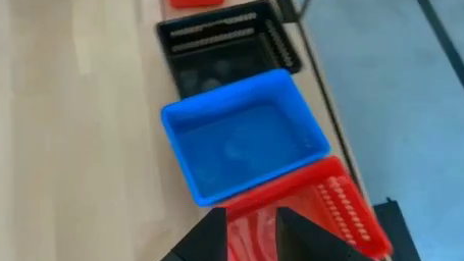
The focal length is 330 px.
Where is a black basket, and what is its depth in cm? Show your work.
Location: (225, 44)
Edges: (167, 61), (285, 34)
Apparent span = √((285 - 167)² + (61 - 34)²) = 121 px
Physical span ≈ 15.7 cm
Depth = focal length × physical span / apparent span = 330 × 15.7 / 121 = 42.8 cm
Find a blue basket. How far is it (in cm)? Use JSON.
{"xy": [246, 135], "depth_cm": 38.8}
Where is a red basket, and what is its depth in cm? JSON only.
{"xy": [318, 191], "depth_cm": 37.9}
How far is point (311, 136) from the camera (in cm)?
36.2
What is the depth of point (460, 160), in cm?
133.4
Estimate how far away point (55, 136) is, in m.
0.437
